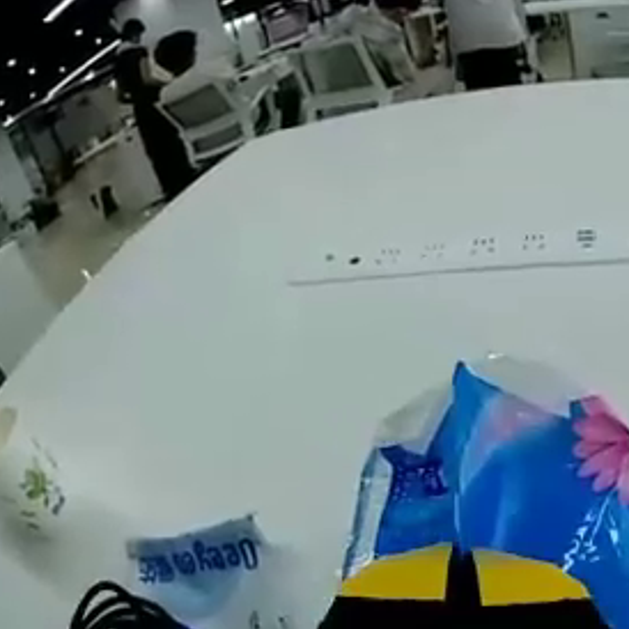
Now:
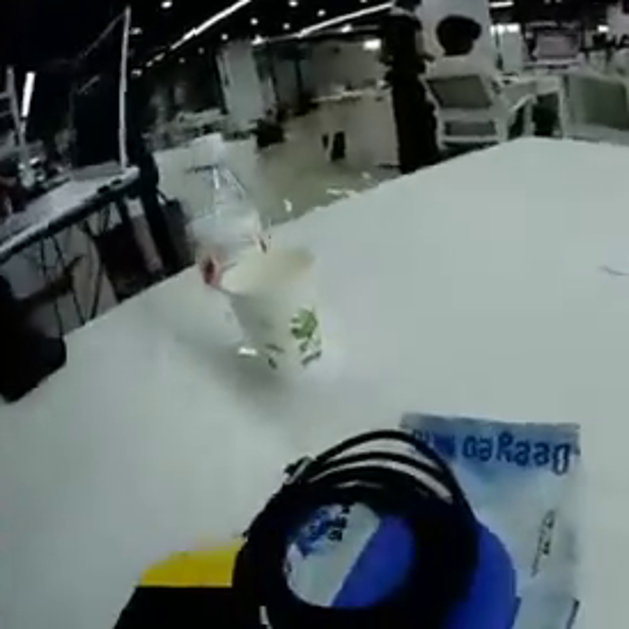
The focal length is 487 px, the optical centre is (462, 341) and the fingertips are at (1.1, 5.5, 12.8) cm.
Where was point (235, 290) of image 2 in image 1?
out of view
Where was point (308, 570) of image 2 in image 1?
out of view
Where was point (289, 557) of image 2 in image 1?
out of view
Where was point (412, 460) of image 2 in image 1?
[119, 607]
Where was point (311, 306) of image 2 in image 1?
[32, 463]
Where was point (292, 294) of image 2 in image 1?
[13, 461]
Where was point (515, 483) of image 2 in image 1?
[224, 587]
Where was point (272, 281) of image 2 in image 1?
out of view
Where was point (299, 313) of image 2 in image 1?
[25, 476]
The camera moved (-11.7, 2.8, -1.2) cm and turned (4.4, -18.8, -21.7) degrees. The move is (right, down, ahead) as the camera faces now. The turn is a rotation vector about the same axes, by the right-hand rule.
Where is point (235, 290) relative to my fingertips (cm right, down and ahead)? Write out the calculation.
Match in image 1: out of view, so can't triangulate
Estimated depth ≈ 30.5 cm
Right of the camera ≈ -15.5 cm
Down from the camera ≈ -3.5 cm
From the fingertips = (right, down, depth) - fingertips = (-15.5, -3.5, 30.5) - (1.1, 5.5, 12.8) = (-16.6, -9.0, 17.7) cm
Between the fingers? no
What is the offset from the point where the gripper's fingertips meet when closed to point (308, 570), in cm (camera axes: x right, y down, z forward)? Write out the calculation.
Match in image 1: out of view, so can't triangulate
Estimated depth ≈ 20.5 cm
Right of the camera ≈ -7.3 cm
Down from the camera ≈ 10.9 cm
From the fingertips = (right, down, depth) - fingertips = (-7.3, 10.9, 20.5) - (1.1, 5.5, 12.8) = (-8.4, 5.4, 7.7) cm
Between the fingers? no
